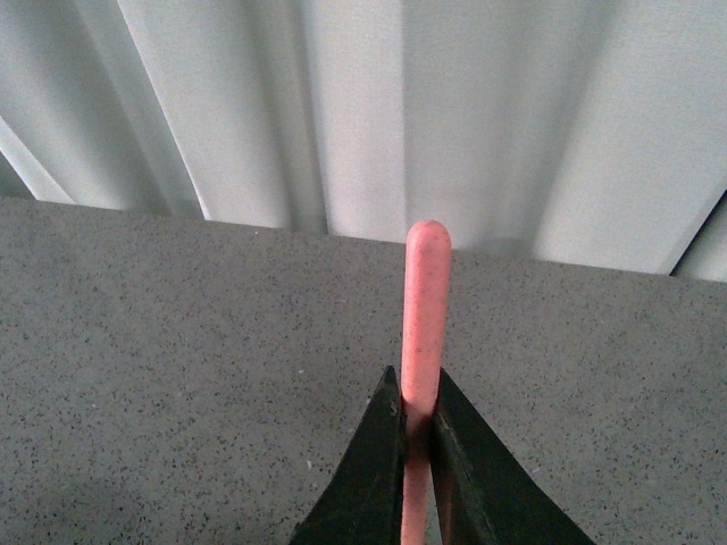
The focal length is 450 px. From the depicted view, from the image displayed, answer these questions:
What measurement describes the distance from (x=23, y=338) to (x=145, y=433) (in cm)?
14.4

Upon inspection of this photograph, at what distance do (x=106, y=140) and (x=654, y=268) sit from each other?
496 millimetres

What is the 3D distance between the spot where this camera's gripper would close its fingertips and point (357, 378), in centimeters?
22.1

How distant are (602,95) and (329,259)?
232 mm

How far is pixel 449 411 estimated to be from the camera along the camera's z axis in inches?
3.23

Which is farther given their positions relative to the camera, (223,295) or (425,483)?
(223,295)

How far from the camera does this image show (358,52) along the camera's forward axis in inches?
10.76

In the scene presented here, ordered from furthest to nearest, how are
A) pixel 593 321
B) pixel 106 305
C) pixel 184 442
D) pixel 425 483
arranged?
pixel 106 305 → pixel 593 321 → pixel 184 442 → pixel 425 483

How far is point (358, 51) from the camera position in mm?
273

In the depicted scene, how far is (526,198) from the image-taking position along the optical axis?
38.1 centimetres

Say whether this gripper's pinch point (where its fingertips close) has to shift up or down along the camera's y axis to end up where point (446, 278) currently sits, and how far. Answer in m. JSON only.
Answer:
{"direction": "up", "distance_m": 0.022}

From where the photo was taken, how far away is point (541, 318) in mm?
344

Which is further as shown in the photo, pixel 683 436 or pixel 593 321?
pixel 593 321

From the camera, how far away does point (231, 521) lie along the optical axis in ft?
0.846

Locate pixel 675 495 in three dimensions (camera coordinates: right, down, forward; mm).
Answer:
(180, 126, 260)

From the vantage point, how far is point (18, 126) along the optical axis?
0.379 metres

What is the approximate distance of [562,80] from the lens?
0.306m

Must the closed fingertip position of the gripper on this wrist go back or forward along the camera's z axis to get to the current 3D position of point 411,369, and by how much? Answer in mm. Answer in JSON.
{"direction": "back", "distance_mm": 17}

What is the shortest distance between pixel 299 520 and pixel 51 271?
309 millimetres

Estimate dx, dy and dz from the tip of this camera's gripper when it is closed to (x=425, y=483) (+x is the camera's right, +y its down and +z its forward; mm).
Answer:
(4, 18, -12)

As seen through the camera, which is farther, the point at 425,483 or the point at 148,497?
the point at 148,497

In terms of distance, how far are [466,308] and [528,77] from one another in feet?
0.559

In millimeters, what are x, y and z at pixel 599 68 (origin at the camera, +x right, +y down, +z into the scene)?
(143, -128, 273)

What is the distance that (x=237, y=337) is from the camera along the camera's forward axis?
1.120 feet

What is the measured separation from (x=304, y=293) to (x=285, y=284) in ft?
0.065

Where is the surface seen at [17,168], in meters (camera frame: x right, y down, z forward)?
(-0.334, -0.105, 0.431)

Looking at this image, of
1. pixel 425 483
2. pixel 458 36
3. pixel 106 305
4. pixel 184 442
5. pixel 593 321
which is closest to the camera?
pixel 425 483
